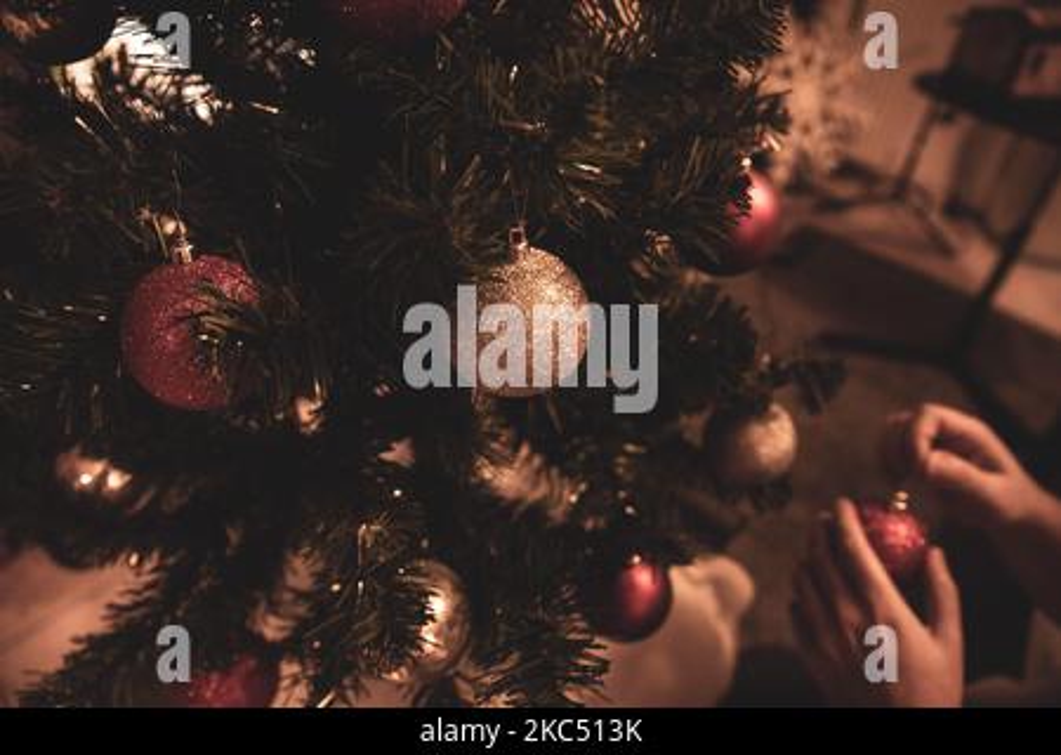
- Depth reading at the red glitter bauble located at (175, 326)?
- 37.5 centimetres
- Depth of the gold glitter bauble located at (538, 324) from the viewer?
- 38.8 centimetres
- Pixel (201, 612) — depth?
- 50.0 centimetres
